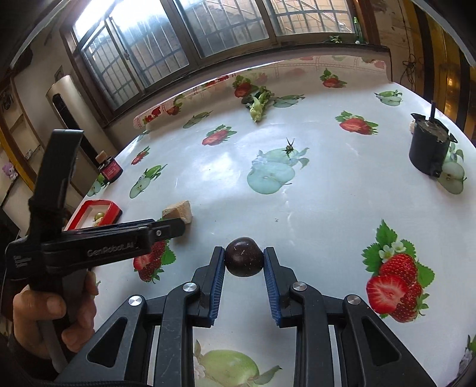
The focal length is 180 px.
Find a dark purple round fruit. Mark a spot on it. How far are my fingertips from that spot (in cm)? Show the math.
Where the fingertips would meet: at (244, 255), depth ~ 12.9 cm
Dark purple round fruit: at (243, 255), depth ~ 10.7 cm
Forward = object depth - fingertip depth = 10.7 - 12.9 = -2.2 cm
Right of the fingertips ~ -0.1 cm
Down from the fingertips ~ -0.6 cm
Distance = sqrt(forward**2 + right**2 + down**2) = sqrt((-2.2)**2 + (-0.1)**2 + (-0.6)**2) = 2.3 cm
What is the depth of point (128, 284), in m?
0.184
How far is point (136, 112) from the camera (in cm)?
142.8
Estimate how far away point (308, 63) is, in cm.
38.4
